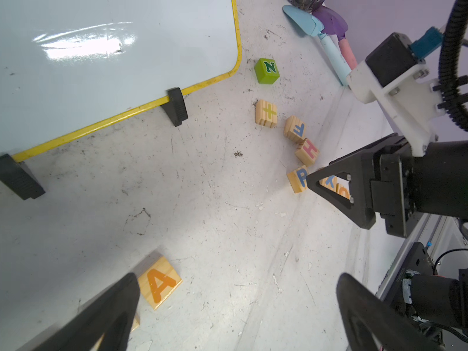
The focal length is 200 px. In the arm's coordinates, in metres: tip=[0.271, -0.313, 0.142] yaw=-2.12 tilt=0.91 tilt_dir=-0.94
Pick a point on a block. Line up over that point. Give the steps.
Block: at (160, 283)
Spot straight below the gripper: (187, 267)
Error right in the picture ≈ -0.026 m
Error up in the picture ≈ -0.011 m
Picture right, in the arm's axes = (cos(yaw), sin(yaw)) = (cos(-2.12), sin(-2.12)) = (-0.522, -0.853)
Picture up, in the arm's axes = (-sin(yaw), cos(yaw)) = (0.853, -0.522)
Move = error right * picture right + error up * picture up = -0.026 * (-0.522, -0.853) + (-0.011) * (0.853, -0.522) = (0.004, 0.028) m
Target = tip + move = (0.271, -0.313) + (0.004, 0.028) = (0.275, -0.285) m
Length of the move = sqrt(0.004^2 + 0.028^2) = 0.028 m
Already lined up (within 0.02 m)? 0.028 >= 0.02, so no
